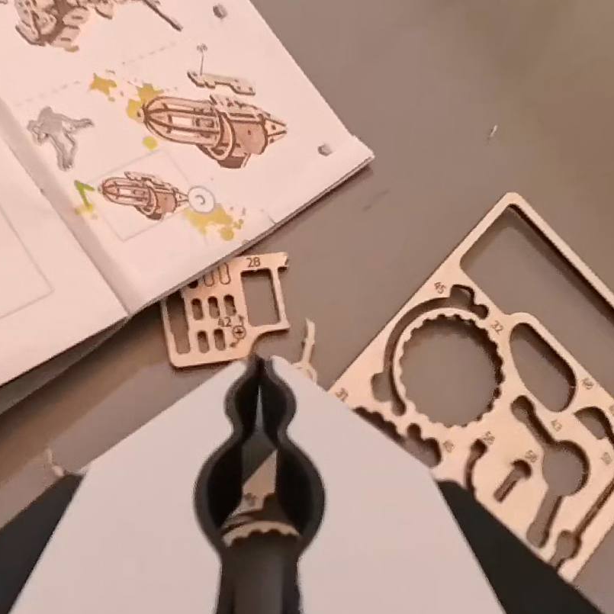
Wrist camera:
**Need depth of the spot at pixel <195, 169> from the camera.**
Around 176 millimeters.

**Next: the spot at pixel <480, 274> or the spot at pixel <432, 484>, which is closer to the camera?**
The spot at pixel <432, 484>.

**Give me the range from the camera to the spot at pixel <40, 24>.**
Around 171 millimeters.

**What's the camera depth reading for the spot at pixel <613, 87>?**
Around 229 millimeters.

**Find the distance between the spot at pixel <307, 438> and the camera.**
Around 101 millimeters.

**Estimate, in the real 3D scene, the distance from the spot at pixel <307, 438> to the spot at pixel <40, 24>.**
Around 136 millimeters.

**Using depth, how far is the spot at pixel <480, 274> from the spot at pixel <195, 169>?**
Around 90 millimeters.

